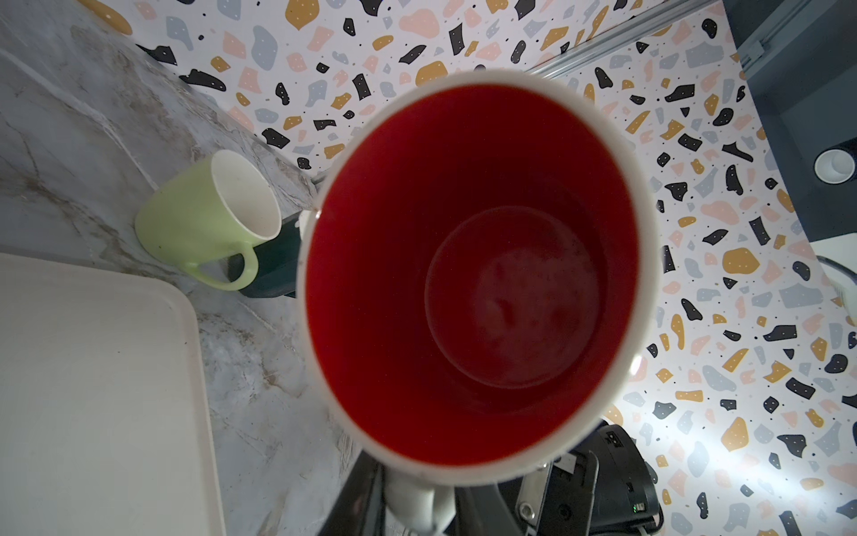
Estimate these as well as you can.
Would nudging the handle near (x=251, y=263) a little to the right in the camera's view make the gap between the handle and the gripper larger or smaller? Answer in JSON. Answer: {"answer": "smaller"}
Would rotating the camera to the left push the handle further from the centre of view? Answer in JSON. Answer: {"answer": "no"}
The green mug would fall on which page of a book spread, left or right, if the image is printed mirrored? Answer in JSON. Answer: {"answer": "right"}
